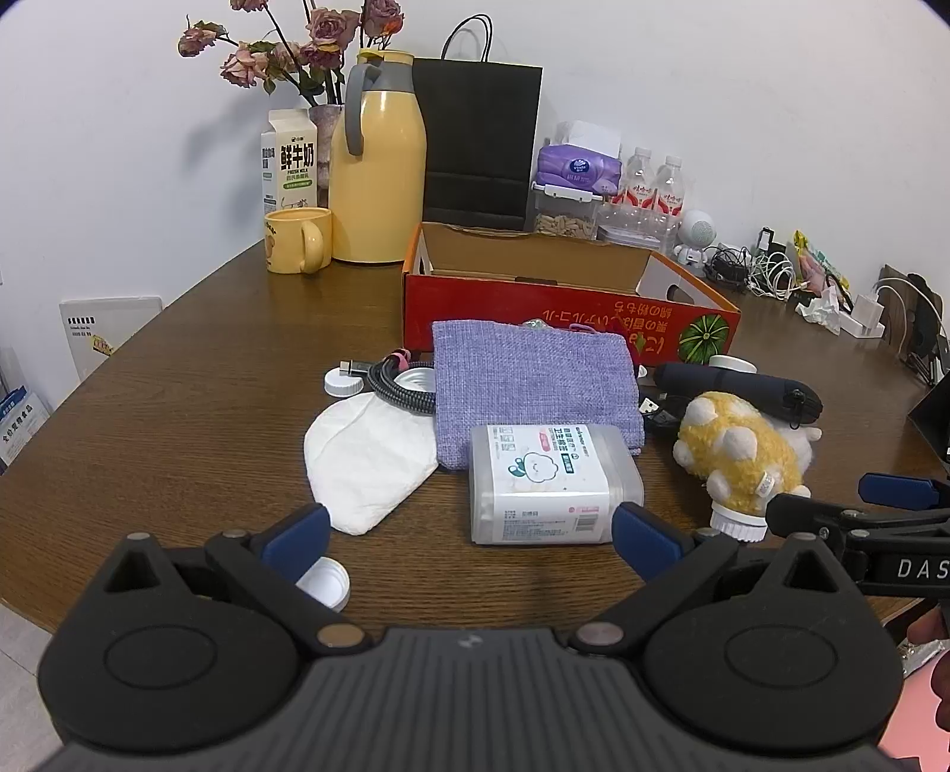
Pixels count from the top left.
toward the cotton swab box near (551, 483), the camera-relative depth direction for the seemingly empty cardboard box near (564, 303): closer
the on-screen vertical direction for getting the cotton swab box near (551, 483) to the seemingly empty cardboard box near (564, 303) is up
